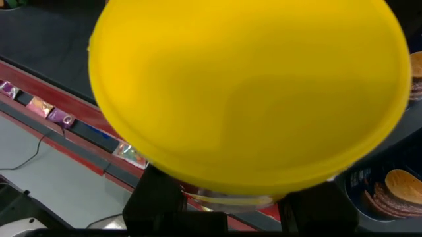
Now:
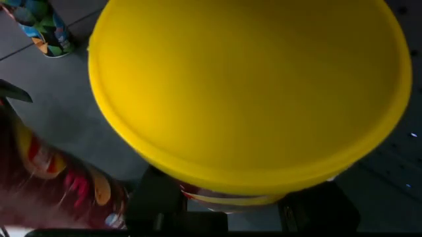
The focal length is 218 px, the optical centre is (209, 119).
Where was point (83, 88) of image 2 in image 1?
[48, 26]
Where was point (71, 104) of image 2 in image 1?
[42, 37]
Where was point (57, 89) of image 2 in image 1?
[24, 31]
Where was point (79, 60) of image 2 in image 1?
[36, 10]
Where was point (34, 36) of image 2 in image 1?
out of view
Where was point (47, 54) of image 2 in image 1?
[2, 7]
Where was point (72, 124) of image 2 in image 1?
[48, 49]
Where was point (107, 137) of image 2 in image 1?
[82, 49]
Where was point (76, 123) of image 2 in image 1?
[51, 47]
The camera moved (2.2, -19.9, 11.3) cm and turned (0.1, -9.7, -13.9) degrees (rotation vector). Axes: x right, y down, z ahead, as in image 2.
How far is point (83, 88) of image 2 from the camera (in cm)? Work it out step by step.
Same point in image 1: (48, 26)
Lens distortion: small
Corrected for the turn = (48, 26) rotated by (-0.1, 9.7, 13.9) degrees = (122, 6)
Shift in y = 6 - 88 = -82 px
Pixels from centre = 6 - 119 = -113 px
Depth = (focal length * move down - pixels from centre * move ahead) / shift = (218 * (-19.9) - (-113) * 11.3) / (-82) = (-4338.2 - (-1276.9)) / (-82) = -3061.3 / (-82) = 37.3 cm
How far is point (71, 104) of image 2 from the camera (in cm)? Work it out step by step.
Same point in image 1: (42, 37)
Lens distortion: small
Corrected for the turn = (42, 37) rotated by (-0.1, 9.7, 13.9) degrees = (115, 15)
Shift in y = 15 - 104 = -89 px
Pixels from centre = 15 - 119 = -104 px
Depth = (focal length * move down - pixels from centre * move ahead) / shift = (218 * (-19.9) - (-104) * 11.3) / (-89) = (-4338.2 - (-1175.2)) / (-89) = -3163 / (-89) = 35.5 cm
